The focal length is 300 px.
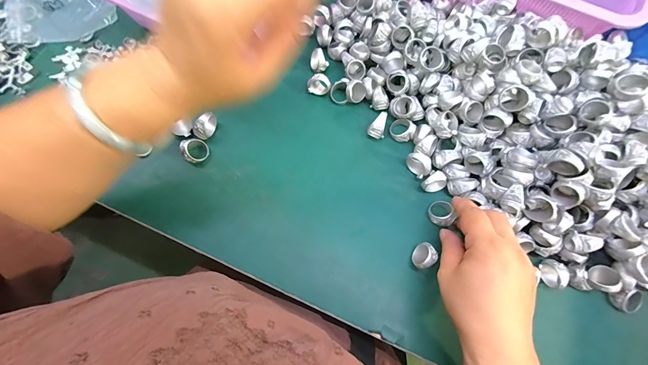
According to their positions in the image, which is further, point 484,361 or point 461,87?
point 461,87

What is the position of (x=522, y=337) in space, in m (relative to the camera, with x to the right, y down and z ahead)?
(0.144, 0.113, 0.220)

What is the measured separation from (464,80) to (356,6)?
0.534 feet

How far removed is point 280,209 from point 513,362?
23.0 cm

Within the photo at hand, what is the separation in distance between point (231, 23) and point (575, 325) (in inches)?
15.89

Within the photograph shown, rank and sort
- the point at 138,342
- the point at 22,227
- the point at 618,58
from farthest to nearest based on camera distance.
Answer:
the point at 618,58, the point at 22,227, the point at 138,342

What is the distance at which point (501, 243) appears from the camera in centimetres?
23.1

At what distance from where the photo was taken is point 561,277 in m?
0.284

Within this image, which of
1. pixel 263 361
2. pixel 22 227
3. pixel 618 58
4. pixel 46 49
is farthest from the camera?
pixel 46 49

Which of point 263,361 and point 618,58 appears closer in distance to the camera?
point 263,361

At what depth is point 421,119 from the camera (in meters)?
0.351

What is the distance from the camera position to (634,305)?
0.961 feet

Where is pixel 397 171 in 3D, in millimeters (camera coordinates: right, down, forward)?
(82, -13, 339)

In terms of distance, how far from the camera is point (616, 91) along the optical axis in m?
0.276

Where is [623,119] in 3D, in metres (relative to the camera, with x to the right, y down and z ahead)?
(0.274, -0.058, 0.277)

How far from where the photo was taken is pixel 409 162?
0.331 metres

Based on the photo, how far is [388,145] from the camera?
34.9 centimetres

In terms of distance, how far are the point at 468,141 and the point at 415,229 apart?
108mm

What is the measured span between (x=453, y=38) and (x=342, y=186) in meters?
0.197

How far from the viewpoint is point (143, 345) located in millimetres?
155

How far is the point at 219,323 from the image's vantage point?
0.186 metres

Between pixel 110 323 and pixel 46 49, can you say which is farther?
pixel 46 49
